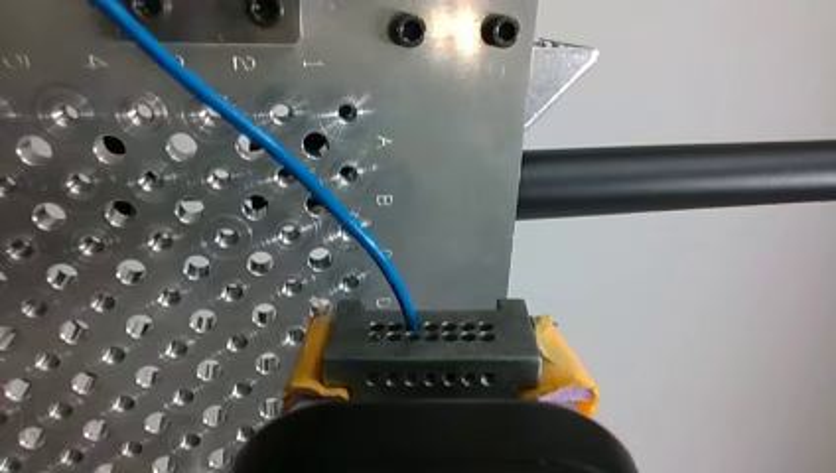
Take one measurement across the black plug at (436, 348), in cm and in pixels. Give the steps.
Actual size ≈ 4.0 cm
Edges: (324, 348), (537, 348)
Apparent size = 537 − 324 = 213 px
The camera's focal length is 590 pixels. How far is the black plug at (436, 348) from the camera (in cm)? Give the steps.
Depth = focal length × actual size ÷ apparent size = 590 × 4.0 ÷ 213 = 11.1 cm
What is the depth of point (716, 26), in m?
0.266
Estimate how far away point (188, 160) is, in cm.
18.2
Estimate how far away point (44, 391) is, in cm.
20.0
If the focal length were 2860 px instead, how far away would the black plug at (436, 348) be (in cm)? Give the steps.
Depth = focal length × actual size ÷ apparent size = 2860 × 4.0 ÷ 213 = 53.7 cm
